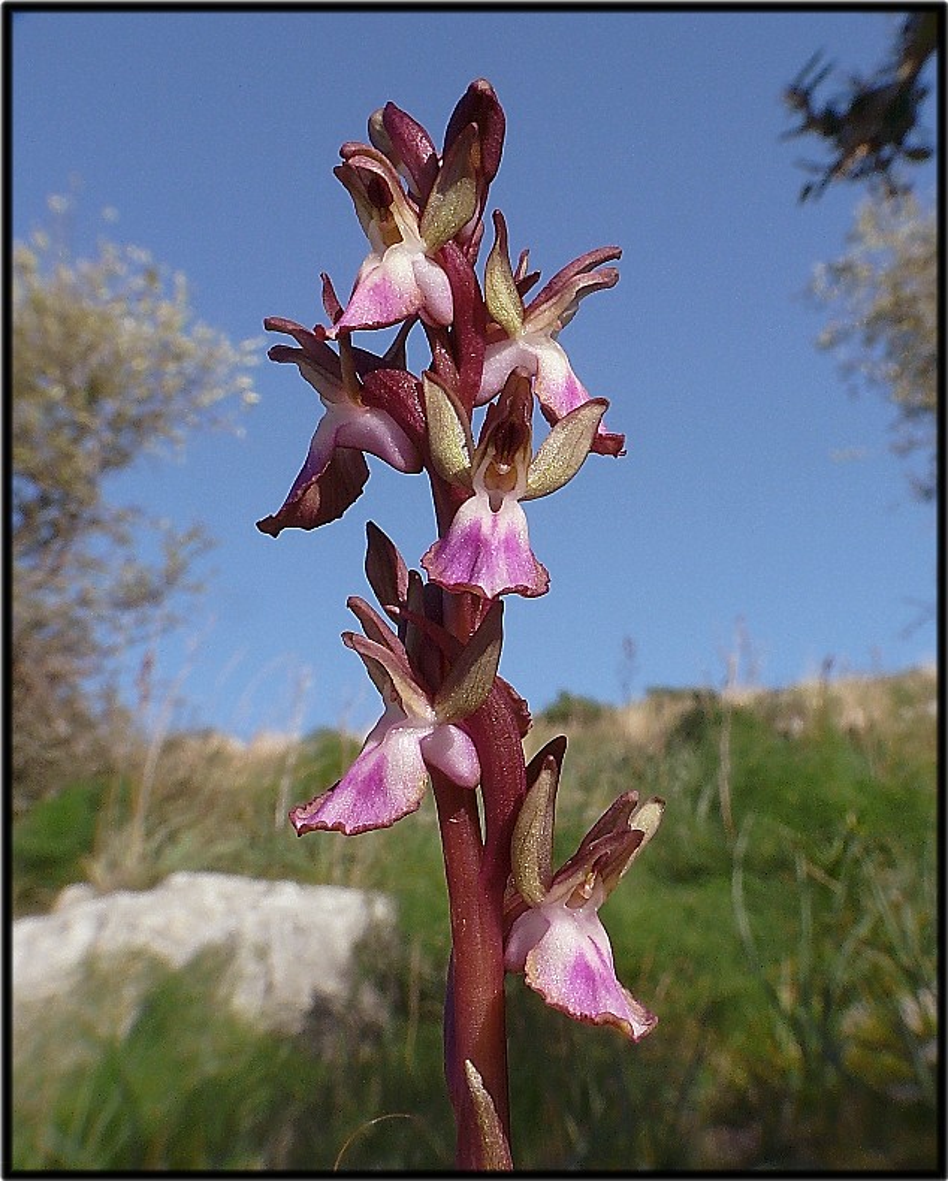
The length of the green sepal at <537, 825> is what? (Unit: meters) 0.013
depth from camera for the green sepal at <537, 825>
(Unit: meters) 0.116
